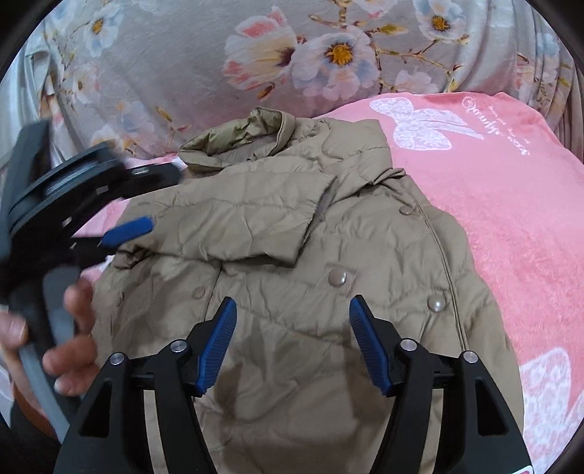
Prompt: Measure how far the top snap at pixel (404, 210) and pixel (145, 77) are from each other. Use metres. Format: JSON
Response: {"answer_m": 0.647}

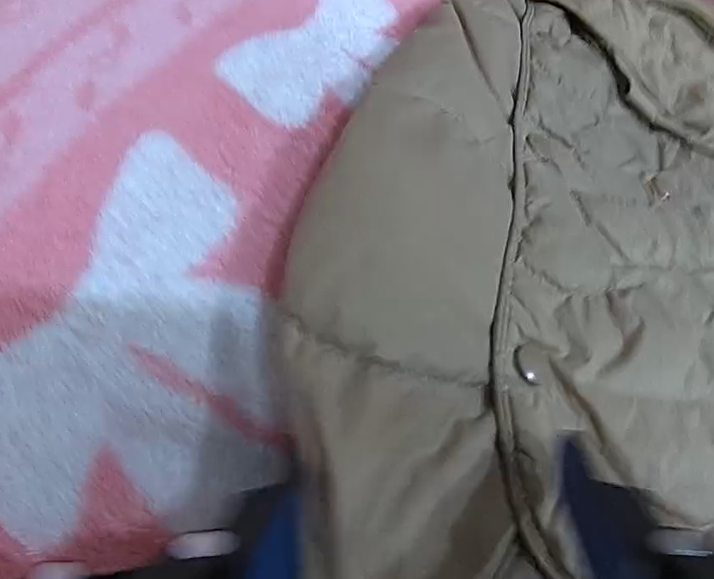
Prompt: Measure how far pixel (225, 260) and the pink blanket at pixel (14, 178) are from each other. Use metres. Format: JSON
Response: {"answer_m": 0.075}

